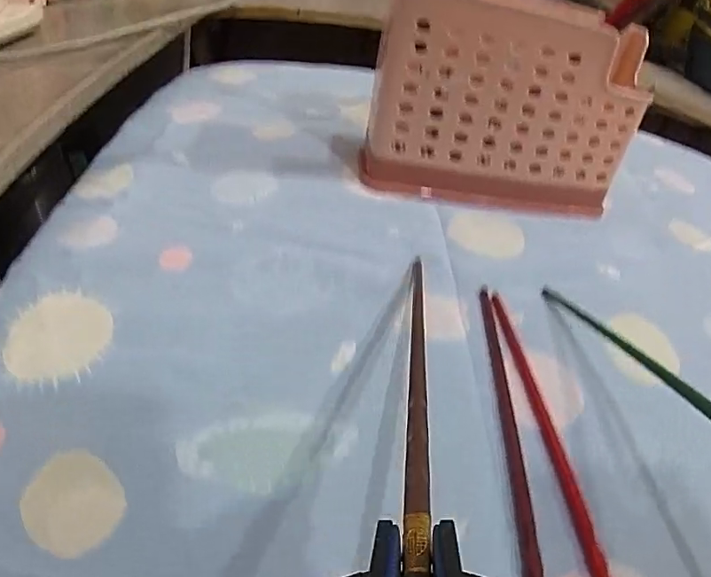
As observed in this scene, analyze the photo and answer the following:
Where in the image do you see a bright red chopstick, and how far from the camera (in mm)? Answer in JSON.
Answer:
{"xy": [560, 457], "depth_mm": 221}

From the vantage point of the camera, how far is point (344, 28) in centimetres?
67.1

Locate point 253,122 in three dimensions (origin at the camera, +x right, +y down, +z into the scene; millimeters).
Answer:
(-85, -139, 433)

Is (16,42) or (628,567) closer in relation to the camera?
(628,567)

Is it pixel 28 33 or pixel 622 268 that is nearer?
pixel 622 268

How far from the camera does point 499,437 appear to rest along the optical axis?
9.07 inches

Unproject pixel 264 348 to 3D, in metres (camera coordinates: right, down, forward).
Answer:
(-0.043, 0.028, 0.255)

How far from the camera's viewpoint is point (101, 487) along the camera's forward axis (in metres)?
0.193

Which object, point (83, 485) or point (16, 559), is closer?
point (16, 559)

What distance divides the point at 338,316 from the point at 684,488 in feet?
0.641

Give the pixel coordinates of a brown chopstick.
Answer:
(414, 422)

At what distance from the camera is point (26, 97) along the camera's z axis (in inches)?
12.51

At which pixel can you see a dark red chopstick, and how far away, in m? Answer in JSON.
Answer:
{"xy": [510, 439], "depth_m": 0.228}

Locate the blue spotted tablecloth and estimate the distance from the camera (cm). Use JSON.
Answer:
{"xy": [167, 385], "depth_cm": 23.4}

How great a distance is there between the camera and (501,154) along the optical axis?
35.3cm

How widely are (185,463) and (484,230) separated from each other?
235mm

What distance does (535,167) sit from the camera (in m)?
0.361

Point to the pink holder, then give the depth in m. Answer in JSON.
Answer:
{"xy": [497, 107], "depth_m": 0.332}

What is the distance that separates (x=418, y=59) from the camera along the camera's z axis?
1.023 feet

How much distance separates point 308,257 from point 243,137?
0.157 meters

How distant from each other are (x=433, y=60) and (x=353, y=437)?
8.90 inches

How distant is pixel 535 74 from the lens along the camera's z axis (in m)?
0.315
